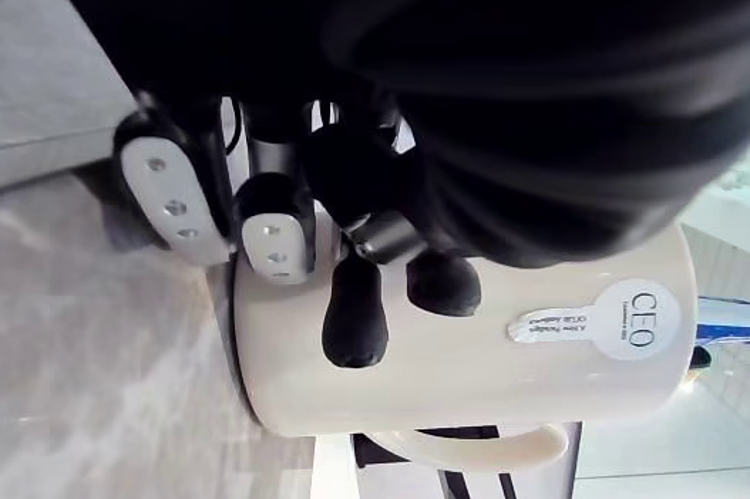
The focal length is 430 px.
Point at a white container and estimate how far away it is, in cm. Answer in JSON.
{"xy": [447, 371], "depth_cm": 14.3}
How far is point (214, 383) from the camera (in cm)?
12.3
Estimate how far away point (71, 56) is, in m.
0.069
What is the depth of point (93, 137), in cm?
8.0
